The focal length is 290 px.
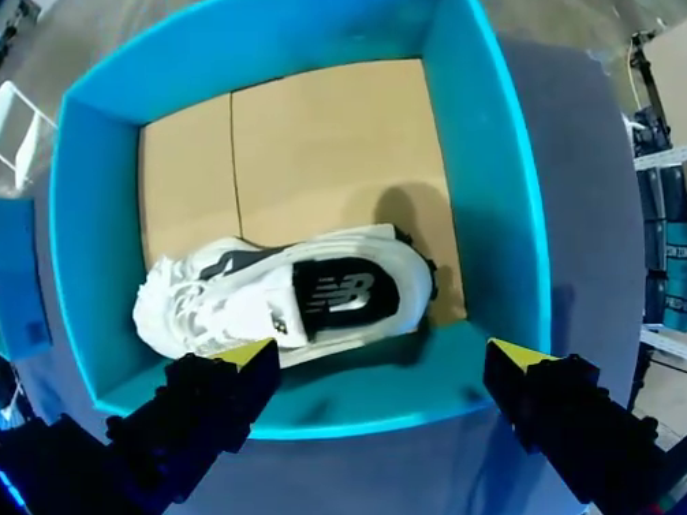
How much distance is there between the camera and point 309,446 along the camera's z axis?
299 mm

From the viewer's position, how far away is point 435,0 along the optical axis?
0.154m

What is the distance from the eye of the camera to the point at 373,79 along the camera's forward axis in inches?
10.07

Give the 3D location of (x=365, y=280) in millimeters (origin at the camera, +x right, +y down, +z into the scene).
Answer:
(17, 19, 229)

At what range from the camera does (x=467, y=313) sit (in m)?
0.266

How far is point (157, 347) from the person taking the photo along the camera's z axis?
0.744ft

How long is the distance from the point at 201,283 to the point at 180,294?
0.072 feet

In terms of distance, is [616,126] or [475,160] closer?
[475,160]

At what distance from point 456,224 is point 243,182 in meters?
0.217

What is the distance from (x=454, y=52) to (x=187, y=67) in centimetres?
23.8

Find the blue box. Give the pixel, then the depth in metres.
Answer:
(488, 135), 0.159 metres

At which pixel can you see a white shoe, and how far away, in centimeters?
(298,299), 18.2 centimeters

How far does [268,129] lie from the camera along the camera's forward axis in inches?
10.57

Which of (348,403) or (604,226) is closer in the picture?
(348,403)

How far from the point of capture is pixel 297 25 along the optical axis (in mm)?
180

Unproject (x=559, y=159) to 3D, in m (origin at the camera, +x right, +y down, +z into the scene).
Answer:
(0.249, -0.114, 0.252)

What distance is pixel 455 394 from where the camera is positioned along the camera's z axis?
15.3cm

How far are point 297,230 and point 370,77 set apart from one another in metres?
0.176
